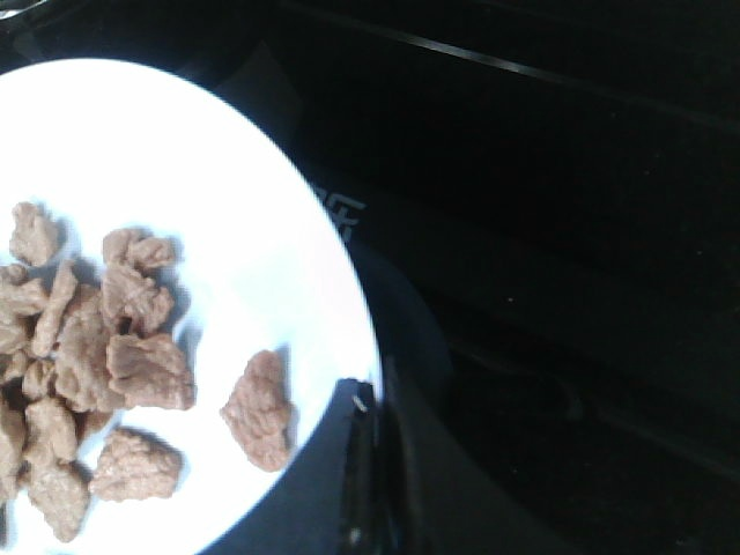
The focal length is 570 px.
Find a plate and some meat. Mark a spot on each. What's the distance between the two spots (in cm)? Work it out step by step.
Plate: pixel (111, 143), depth ≈ 14.3 cm
Meat: pixel (256, 413), depth ≈ 13.5 cm
Gap across the image ≈ 7.5 cm
Depth gap = 14.3 - 13.5 = 0.8 cm
Distance = √(gap across the image² + depth gap²) = √(7.5² + 0.8²) = 7.5 cm
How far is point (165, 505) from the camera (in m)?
0.143
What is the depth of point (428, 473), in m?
0.078
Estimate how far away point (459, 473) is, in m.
0.078
